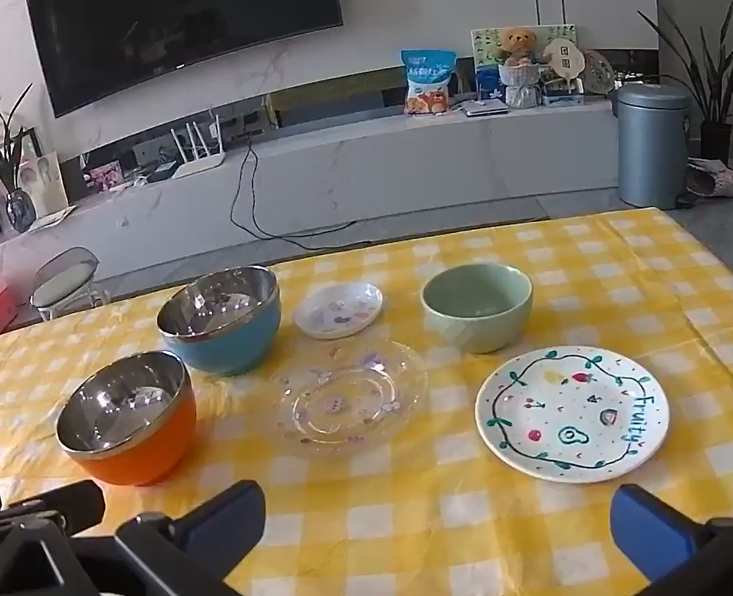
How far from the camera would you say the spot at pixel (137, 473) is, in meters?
~0.38 m
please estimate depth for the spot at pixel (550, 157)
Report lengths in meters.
~1.76 m
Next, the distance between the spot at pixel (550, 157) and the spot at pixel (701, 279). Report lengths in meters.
~1.37 m
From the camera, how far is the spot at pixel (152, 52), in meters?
~1.77 m
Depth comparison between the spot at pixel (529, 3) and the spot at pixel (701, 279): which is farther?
the spot at pixel (529, 3)
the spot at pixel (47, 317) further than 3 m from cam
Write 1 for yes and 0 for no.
0
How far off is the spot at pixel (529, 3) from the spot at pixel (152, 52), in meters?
~1.39 m
